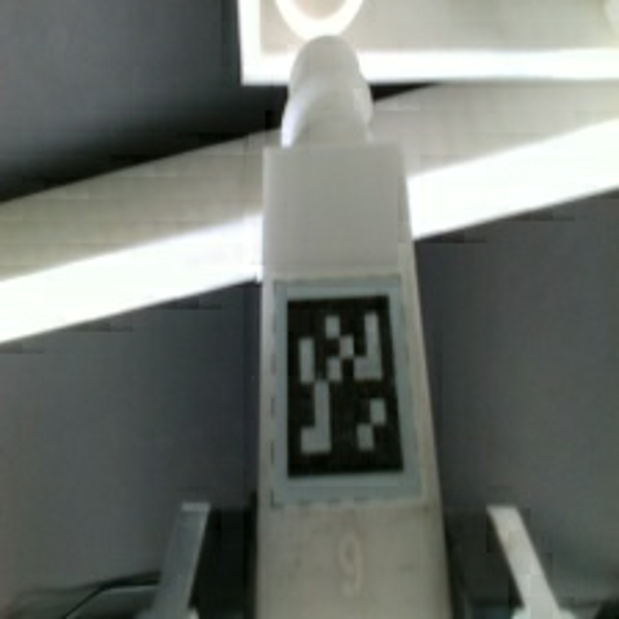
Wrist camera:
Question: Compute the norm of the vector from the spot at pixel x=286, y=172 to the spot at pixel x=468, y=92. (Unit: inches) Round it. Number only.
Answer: 5

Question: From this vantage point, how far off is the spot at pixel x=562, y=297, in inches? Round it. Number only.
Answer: 10

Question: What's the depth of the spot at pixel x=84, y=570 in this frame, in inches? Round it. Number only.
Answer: 15

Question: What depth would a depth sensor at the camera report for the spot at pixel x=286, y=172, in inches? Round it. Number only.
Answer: 3

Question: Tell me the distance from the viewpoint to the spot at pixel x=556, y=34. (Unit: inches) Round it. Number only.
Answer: 6

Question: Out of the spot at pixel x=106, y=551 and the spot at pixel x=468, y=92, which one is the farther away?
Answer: spot at pixel x=106, y=551

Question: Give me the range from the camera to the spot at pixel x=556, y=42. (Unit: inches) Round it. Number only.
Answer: 6

